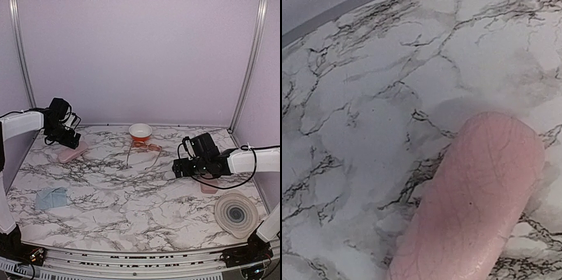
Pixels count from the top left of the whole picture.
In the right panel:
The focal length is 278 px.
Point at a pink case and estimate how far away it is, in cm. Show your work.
Pixel: (465, 218)
Edges: (421, 200), (505, 244)
Apparent size = sqrt((505 - 421)**2 + (244 - 200)**2) = 95 px
True size ~ 6.0 cm
Depth = focal length * true size / apparent size = 278 * 6.0 / 95 = 17.6 cm
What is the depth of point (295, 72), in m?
0.25
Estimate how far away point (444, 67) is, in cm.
22.2
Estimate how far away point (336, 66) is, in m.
0.24
